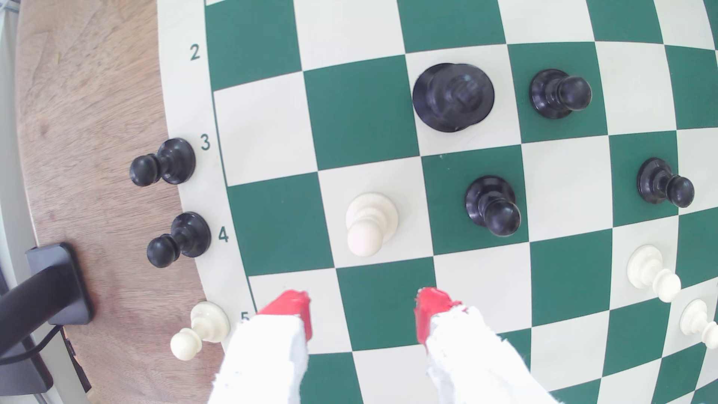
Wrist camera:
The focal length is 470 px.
Prompt: For the white pawn near [369, 223] and point [231, 309], which is farther from the camera?
Response: Point [231, 309]

Prompt: Could you estimate how far point [466, 144] is from the camera, in centimeters?
Response: 16.4 cm

Prompt: Report the depth value at point [391, 33]. [centimeters]
Response: 15.7 cm

Prompt: Is point [549, 135] less than 38 cm out from the lens? Write 1 for yes and 0 for no.
Response: 1

Prompt: How far away does point [659, 29] sit from the point where this was shot, in centimeters?
Response: 14.4 cm

